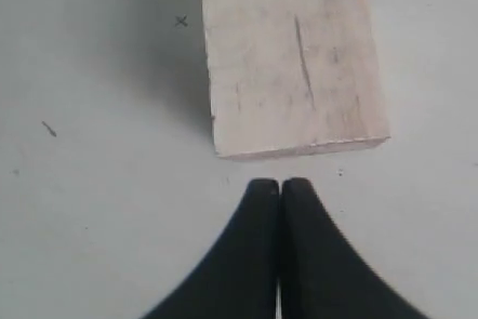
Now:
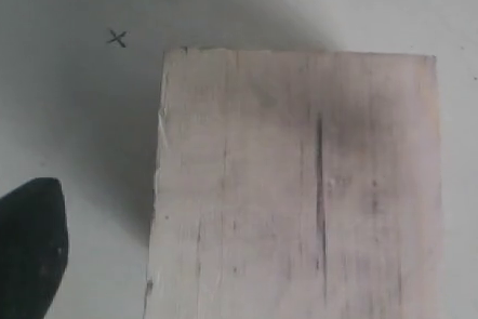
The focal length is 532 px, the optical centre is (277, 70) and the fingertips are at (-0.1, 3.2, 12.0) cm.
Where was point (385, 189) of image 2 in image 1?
[340, 49]
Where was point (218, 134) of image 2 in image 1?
[239, 34]
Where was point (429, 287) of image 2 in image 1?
[376, 99]
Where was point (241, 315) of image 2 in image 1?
[267, 127]
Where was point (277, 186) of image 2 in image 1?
[277, 56]
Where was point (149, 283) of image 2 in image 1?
[213, 116]
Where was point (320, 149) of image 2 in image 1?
[299, 33]
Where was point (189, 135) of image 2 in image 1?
[223, 37]
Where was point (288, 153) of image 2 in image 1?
[280, 38]
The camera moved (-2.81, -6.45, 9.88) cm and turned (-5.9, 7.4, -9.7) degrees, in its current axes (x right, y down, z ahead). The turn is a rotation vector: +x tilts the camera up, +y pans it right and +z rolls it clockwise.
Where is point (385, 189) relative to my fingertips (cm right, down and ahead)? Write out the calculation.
Same point in image 1: (340, 49)
Lens distortion: small
Without the rotation = (340, 49) rotated by (5.9, -7.4, 9.7) degrees = (279, -1)
Shift in y = -1 - 189 = -190 px
Pixels from centre = -1 - 70 = -71 px
Depth = (focal length · move down - pixels from centre · move ahead) / shift = (532 · (-6.45) - (-71) · 9.88) / (-190) = (-3431.4 - (-701.48)) / (-190) = -2729.92 / (-190) = 14.4 cm
Right of the camera = (x - centre x) · depth / focal length = (385 - 277) · 14.4 / 532 = 2.9 cm
Down from the camera = (y - centre y) · depth / focal length = (189 - 70) · 14.4 / 532 = 3.2 cm
Offset = (right, down, depth) - fingertips = (2.9, 3.2, 14.4) - (-0.1, 3.2, 12.0) = (3.0, 0.0, 2.4) cm
Between the fingers? no
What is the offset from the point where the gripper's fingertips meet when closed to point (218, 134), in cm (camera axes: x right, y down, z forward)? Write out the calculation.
Same point in image 1: (239, 34)
Lens distortion: small
Without the rotation = (239, 34) rotated by (5.9, -7.4, 9.7) degrees = (180, -35)
Shift in y = -35 - 134 = -169 px
Pixels from centre = -35 - 70 = -105 px
Depth = (focal length · move down - pixels from centre · move ahead) / shift = (532 · (-6.45) - (-105) · 9.88) / (-169) = (-3431.4 - (-1037.4)) / (-169) = -2394 / (-169) = 14.2 cm
Right of the camera = (x - centre x) · depth / focal length = (218 - 277) · 14.2 / 532 = -1.6 cm
Down from the camera = (y - centre y) · depth / focal length = (134 - 70) · 14.2 / 532 = 1.7 cm
Offset = (right, down, depth) - fingertips = (-1.6, 1.7, 14.2) - (-0.1, 3.2, 12.0) = (-1.5, -1.5, 2.2) cm
Between the fingers? no
